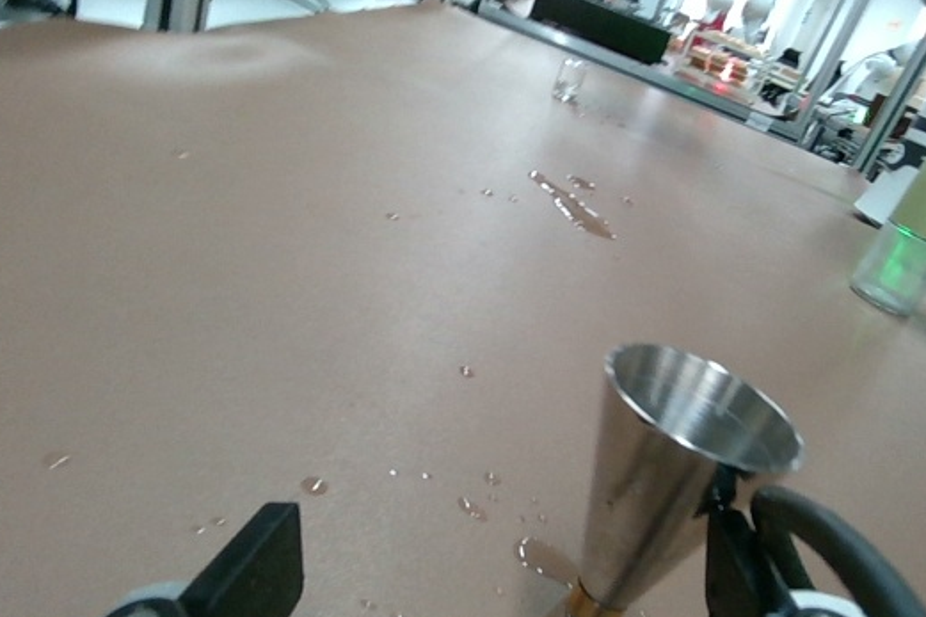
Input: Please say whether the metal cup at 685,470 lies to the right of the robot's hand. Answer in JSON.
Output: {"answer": true}
